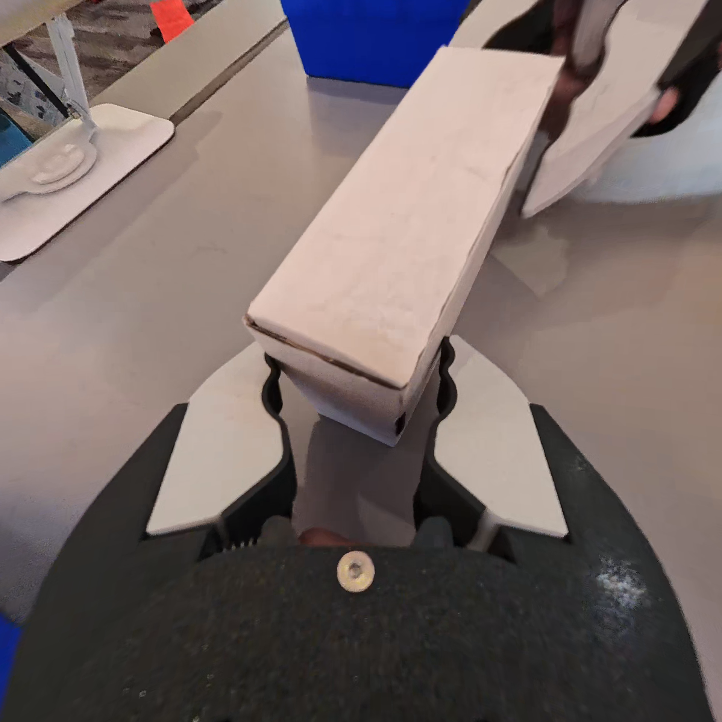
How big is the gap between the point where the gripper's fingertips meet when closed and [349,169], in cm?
21.2

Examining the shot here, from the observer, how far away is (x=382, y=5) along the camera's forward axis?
25.5 centimetres

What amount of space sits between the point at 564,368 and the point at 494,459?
137 millimetres

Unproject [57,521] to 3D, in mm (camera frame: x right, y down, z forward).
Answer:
(-179, 95, 179)

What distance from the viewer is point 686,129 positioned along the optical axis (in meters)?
0.240

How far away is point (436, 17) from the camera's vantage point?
24.6 cm

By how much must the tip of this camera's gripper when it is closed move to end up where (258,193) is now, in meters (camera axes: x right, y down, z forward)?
(-0.093, -0.145, 0.136)

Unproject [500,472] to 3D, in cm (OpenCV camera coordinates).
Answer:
(3.2, 2.5, 6.9)

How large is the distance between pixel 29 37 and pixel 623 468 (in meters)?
4.664

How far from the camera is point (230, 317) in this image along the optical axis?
0.737 ft

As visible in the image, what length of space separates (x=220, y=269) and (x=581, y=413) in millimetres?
269

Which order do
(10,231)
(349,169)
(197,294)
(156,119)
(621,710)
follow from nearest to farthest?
(621,710)
(197,294)
(349,169)
(10,231)
(156,119)

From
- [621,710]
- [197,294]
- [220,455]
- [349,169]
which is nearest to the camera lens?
[621,710]

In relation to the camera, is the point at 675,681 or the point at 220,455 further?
the point at 220,455

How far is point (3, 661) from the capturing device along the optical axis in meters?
0.141

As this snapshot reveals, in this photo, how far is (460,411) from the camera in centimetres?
8.5

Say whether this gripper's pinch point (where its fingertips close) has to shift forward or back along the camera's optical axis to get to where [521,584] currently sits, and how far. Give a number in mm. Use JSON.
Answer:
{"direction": "back", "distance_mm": 96}

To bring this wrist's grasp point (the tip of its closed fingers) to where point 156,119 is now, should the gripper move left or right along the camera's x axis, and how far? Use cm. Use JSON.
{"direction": "left", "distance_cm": 23.7}

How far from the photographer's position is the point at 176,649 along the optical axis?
41 millimetres

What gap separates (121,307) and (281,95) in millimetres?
296

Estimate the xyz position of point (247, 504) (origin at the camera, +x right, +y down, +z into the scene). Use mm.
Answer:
(-24, 30, 64)

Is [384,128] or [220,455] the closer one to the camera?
[220,455]

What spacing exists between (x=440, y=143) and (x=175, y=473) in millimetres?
130

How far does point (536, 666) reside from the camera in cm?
4.0

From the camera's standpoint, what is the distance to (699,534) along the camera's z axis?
137mm

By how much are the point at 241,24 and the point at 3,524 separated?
64.6cm

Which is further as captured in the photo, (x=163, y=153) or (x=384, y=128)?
(x=163, y=153)
